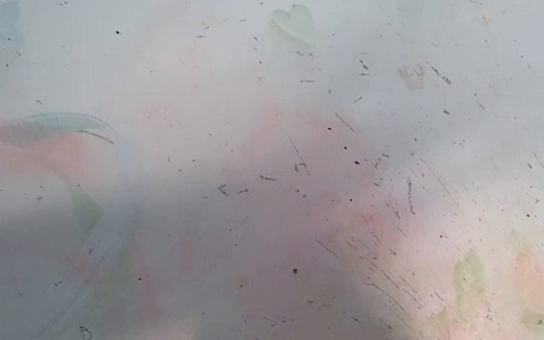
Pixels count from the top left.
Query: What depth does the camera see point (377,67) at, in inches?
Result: 14.5
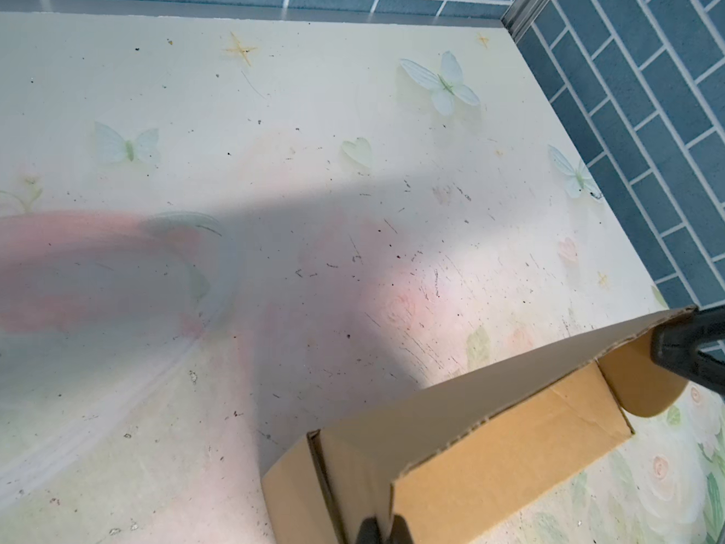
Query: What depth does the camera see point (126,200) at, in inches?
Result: 10.7
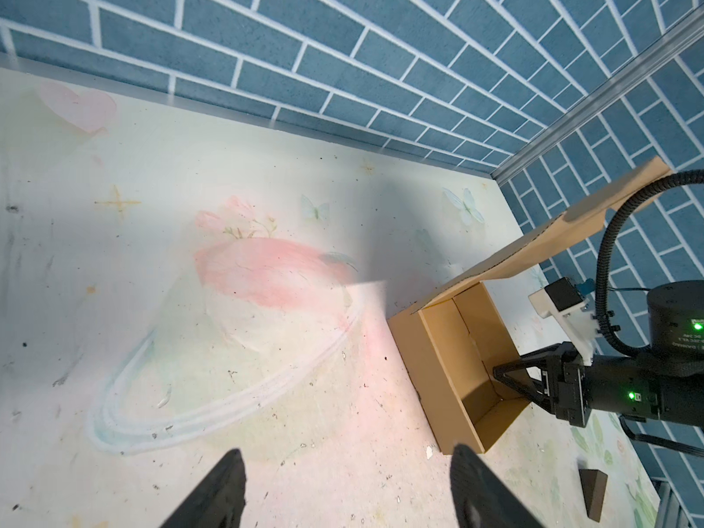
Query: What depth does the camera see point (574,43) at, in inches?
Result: 19.5
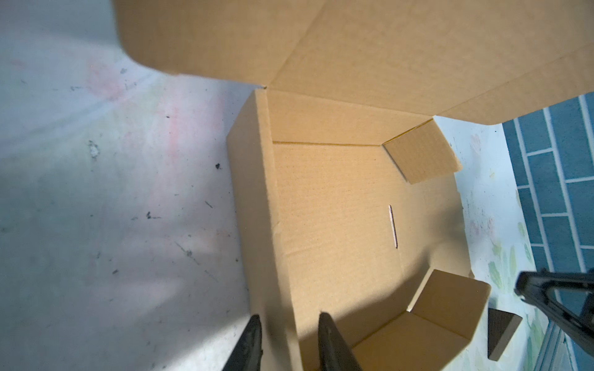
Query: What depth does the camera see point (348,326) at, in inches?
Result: 6.1
